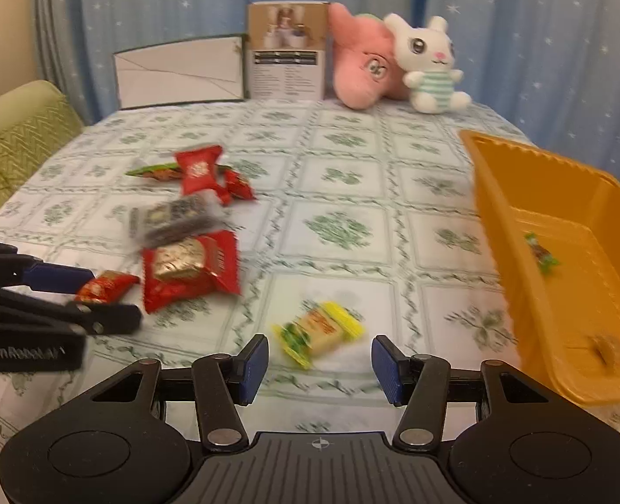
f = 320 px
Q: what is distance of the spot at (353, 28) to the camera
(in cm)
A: About 45.9 centimetres
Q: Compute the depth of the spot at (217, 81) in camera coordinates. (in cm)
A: About 50.0 centimetres
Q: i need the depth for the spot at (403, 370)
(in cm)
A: About 9.6 centimetres
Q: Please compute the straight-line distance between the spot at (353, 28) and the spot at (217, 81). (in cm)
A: About 24.8 centimetres
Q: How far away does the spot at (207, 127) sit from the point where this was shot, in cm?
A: About 42.1 centimetres
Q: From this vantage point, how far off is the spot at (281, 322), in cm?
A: About 18.9 centimetres
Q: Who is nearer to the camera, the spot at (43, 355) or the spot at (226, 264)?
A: The spot at (43, 355)
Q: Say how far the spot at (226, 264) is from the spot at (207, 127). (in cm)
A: About 30.3 centimetres
